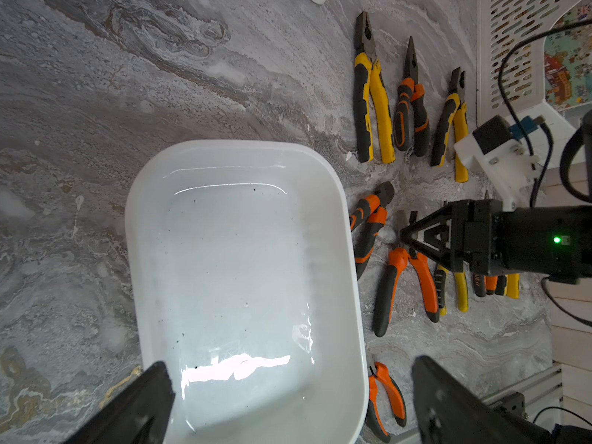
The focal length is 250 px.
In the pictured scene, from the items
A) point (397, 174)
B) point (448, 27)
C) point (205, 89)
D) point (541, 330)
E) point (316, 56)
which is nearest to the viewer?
point (205, 89)

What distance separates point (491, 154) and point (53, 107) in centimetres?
37.2

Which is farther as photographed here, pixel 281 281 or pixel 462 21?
pixel 462 21

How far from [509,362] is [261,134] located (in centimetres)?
58.7

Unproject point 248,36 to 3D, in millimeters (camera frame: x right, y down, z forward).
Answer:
(-48, -173, 251)

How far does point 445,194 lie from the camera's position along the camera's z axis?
1.307 ft

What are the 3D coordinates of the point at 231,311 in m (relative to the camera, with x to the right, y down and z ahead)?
(-0.058, 0.076, 0.222)

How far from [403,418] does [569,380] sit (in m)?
0.555

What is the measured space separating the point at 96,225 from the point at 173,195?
0.186 ft

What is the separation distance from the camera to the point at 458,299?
39.1cm

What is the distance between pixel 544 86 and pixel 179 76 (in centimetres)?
49.9

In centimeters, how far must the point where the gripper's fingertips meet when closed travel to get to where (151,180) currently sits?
12.8

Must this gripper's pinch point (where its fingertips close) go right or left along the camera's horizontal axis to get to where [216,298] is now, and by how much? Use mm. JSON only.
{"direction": "left", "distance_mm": 68}

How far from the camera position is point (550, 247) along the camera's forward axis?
20.5cm

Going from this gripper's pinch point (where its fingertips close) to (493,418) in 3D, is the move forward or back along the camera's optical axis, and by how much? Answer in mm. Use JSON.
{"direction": "back", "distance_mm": 32}

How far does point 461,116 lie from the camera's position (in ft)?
1.339

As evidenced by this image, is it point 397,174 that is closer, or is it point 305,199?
point 305,199

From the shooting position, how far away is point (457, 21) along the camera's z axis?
0.441 m

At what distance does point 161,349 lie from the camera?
7.39 inches

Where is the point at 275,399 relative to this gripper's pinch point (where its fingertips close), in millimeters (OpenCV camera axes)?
(-18, 108, 142)

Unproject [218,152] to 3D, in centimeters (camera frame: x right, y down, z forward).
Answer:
(-5.5, -4.5, 17.5)

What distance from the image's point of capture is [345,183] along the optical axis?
298 millimetres

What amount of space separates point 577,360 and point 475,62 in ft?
2.090

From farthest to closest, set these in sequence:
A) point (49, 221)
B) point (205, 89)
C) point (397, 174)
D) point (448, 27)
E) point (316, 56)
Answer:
point (448, 27), point (397, 174), point (316, 56), point (205, 89), point (49, 221)

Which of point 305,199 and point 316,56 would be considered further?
point 316,56

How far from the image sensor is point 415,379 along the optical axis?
0.094 m

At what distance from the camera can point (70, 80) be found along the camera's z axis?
7.11 inches
